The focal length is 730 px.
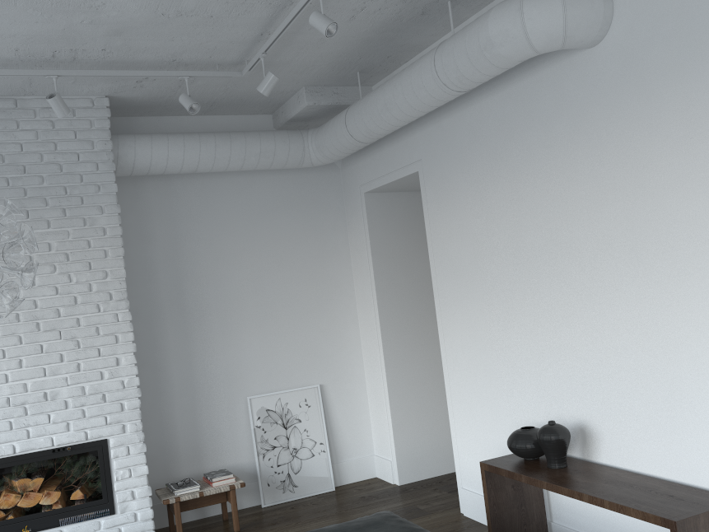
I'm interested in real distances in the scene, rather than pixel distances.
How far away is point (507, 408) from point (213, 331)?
8.30ft

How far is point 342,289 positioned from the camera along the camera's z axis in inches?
252

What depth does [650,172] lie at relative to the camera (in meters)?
3.33

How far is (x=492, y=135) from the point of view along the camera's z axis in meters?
4.40

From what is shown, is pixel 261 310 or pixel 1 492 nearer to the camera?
pixel 1 492

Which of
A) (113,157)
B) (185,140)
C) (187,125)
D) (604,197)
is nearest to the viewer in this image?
(604,197)

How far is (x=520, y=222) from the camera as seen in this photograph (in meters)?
4.23

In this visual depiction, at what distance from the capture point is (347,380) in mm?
6352

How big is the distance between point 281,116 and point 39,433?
3045 millimetres

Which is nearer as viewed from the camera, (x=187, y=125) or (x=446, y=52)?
(x=446, y=52)

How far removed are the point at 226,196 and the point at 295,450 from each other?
2183 mm

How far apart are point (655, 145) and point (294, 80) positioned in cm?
283

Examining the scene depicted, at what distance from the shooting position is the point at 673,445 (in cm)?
337

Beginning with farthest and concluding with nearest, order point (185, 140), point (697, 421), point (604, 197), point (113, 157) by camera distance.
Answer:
point (185, 140)
point (113, 157)
point (604, 197)
point (697, 421)

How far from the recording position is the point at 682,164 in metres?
3.17

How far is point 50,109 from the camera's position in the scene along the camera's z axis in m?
4.97

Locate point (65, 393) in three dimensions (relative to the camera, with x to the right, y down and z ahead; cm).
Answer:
(-194, 85, 488)

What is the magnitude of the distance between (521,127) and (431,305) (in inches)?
96.5

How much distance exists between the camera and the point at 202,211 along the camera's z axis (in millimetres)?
5945

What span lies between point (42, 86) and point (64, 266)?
1199 mm

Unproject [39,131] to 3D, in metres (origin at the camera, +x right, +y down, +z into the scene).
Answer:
(-2.15, -0.92, 4.94)

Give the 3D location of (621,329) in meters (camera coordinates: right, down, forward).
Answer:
(1.31, 0.31, 3.60)

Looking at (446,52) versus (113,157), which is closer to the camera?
(446,52)
